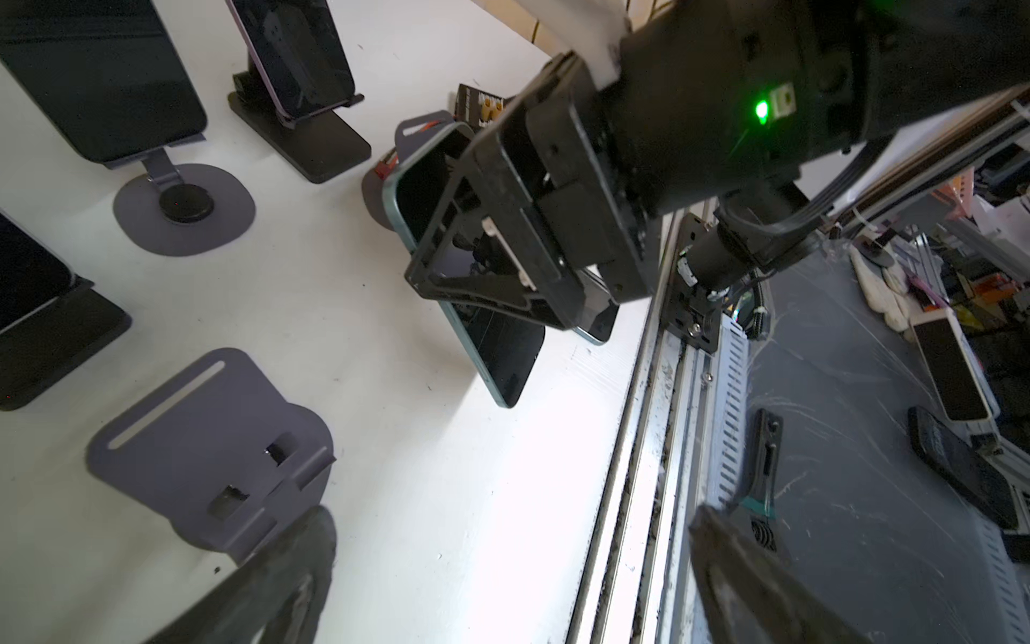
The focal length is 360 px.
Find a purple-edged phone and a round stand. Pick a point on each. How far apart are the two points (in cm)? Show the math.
Purple-edged phone: at (287, 30), depth ≈ 26.6 cm
Round stand: at (155, 233), depth ≈ 26.3 cm
Gap across the image ≈ 17.0 cm
Depth gap = 26.6 - 26.3 = 0.3 cm
Total distance = √(gap across the image² + depth gap²) = √(17.0² + 0.3²) = 17.0 cm
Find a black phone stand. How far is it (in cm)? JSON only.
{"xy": [323, 148], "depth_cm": 33.8}
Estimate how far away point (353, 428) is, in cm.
25.4
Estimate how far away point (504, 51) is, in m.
0.535
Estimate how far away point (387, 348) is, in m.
0.286
